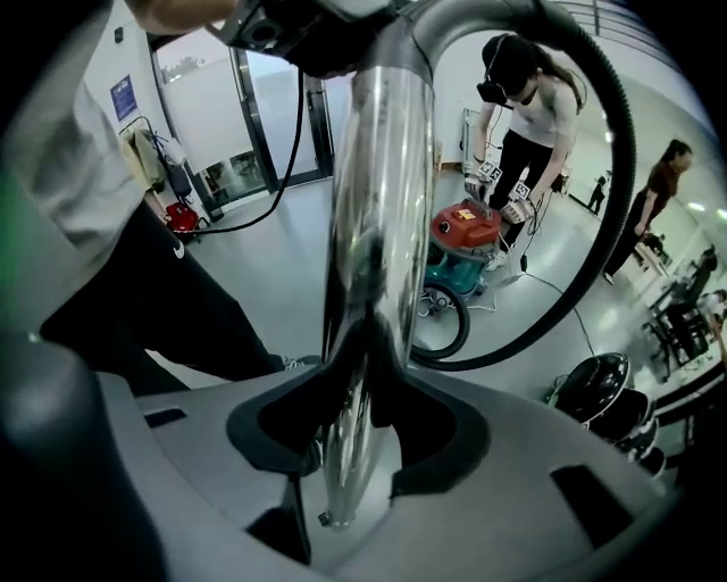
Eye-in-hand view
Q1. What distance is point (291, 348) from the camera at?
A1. roughly 29.7 inches

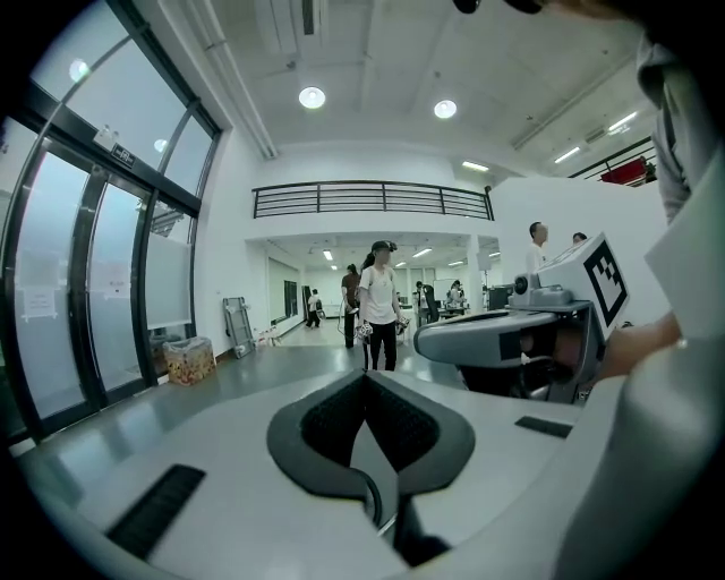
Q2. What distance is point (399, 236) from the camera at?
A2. roughly 157.0 inches

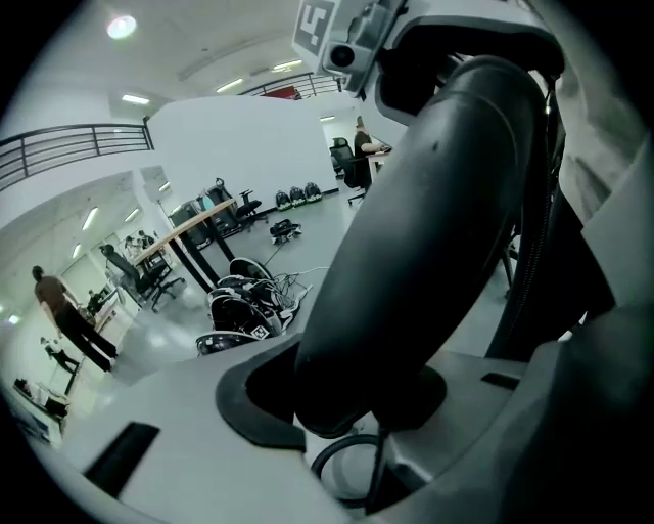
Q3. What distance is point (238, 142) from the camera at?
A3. roughly 103.0 inches

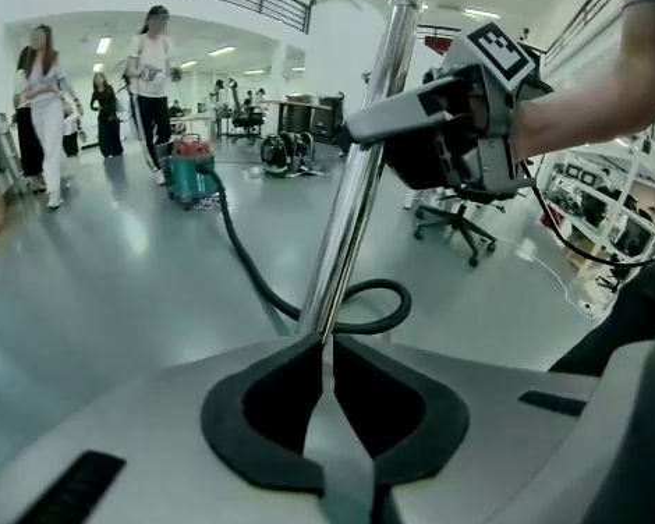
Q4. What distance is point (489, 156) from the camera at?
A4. roughly 5.5 inches

